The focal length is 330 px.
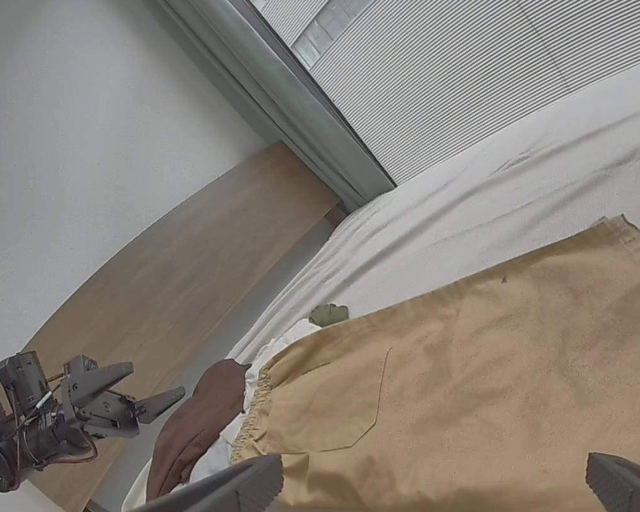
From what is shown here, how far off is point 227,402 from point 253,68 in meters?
1.254

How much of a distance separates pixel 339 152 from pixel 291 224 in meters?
0.352

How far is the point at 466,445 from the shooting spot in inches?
6.19

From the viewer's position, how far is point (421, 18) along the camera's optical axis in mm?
986

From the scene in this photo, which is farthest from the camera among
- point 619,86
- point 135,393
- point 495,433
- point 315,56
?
point 315,56

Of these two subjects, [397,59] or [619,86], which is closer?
[619,86]

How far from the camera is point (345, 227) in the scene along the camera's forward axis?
4.235ft

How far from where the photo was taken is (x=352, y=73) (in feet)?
4.176

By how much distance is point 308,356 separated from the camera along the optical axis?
0.409m

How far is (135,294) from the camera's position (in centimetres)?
101.2

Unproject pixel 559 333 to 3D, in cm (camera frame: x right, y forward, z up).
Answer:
(16.7, 18.5, -5.4)

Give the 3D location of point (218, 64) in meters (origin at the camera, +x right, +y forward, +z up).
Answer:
(-0.484, 1.400, 0.830)

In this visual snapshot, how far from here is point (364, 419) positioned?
0.874 ft

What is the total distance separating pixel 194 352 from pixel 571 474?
1074 mm

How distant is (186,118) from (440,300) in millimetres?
1412

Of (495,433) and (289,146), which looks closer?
(495,433)

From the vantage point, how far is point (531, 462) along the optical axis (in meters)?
0.119

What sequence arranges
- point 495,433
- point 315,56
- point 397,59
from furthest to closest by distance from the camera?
1. point 315,56
2. point 397,59
3. point 495,433

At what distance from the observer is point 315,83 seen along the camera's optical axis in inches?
54.93

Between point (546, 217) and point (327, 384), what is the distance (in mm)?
314

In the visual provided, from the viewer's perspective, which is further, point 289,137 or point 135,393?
point 289,137

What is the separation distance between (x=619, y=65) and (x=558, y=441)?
1170mm

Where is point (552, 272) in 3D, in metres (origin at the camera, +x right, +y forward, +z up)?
(0.200, 0.237, -0.011)
